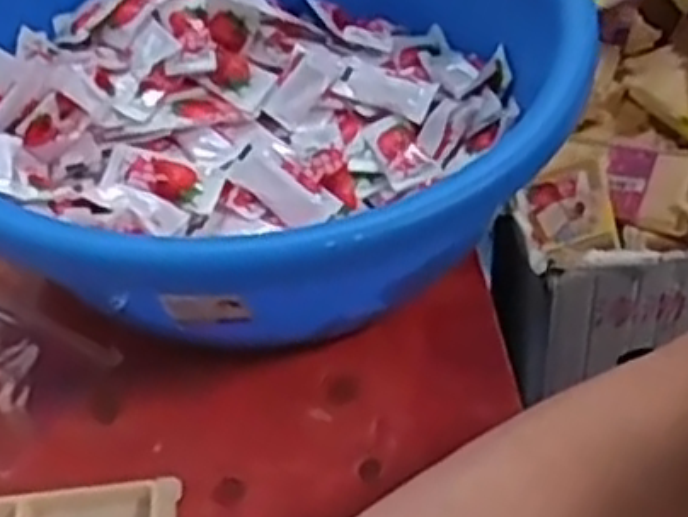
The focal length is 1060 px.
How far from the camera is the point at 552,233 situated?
0.786 metres

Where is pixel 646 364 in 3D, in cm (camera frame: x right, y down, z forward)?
(10.3, 3.6, 35.1)

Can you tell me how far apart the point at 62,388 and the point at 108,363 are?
0.024 m

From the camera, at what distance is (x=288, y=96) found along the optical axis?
0.594 meters

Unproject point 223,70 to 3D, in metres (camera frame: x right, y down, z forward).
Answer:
(-0.064, -0.101, 0.596)

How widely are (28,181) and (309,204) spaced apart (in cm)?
13.6

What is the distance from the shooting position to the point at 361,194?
569 mm

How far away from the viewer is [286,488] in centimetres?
47.0

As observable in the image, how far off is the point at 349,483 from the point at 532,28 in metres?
0.259

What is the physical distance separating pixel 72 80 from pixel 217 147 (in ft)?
0.255

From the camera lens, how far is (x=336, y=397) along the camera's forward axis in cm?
50.0

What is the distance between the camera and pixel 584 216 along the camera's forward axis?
78.7 cm

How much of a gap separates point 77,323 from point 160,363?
0.048 m

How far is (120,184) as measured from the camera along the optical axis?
548 mm

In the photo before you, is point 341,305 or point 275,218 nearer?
point 341,305

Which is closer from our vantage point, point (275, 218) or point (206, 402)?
point (206, 402)

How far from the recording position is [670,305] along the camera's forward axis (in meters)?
0.725

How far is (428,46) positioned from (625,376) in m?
0.313

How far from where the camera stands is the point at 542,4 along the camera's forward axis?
0.547 m

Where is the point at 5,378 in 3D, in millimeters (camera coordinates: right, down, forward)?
(-159, 58, 517)
